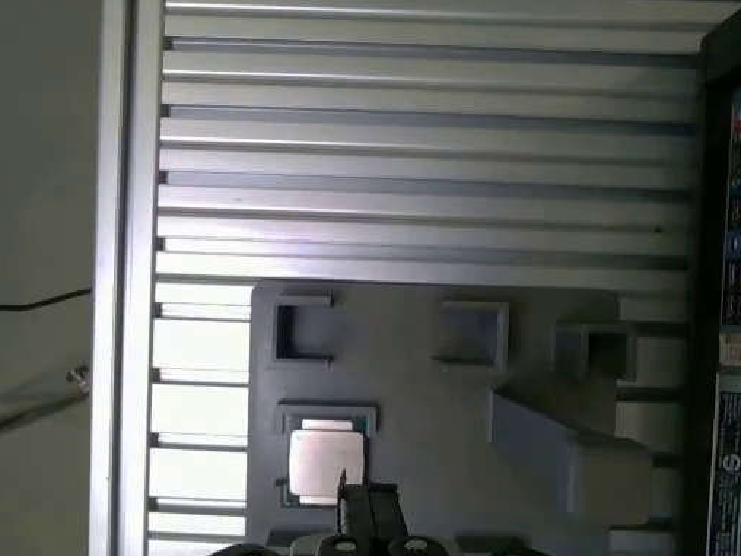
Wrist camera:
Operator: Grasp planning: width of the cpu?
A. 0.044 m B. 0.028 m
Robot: A.
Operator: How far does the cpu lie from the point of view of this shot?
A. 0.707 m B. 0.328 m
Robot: B.
